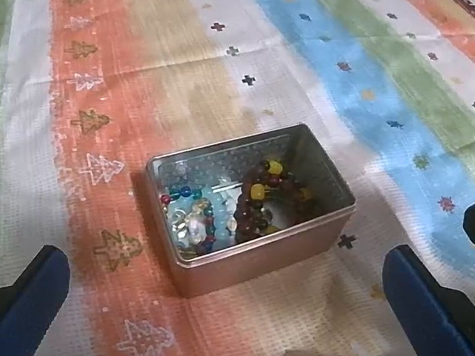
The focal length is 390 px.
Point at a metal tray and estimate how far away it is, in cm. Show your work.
Position in the image: (219, 166)
Opposite edges: (233, 139), (273, 270)
Size in pixels = √((273 - 233)² + (270 - 139)²) = 137 px
Actual size ≈ 10.9 cm
Depth = focal length · actual size / size in pixels = 390 · 10.9 / 137 = 31.0 cm
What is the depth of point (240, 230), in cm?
31.8
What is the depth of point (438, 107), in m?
0.468
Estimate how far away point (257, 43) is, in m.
0.507
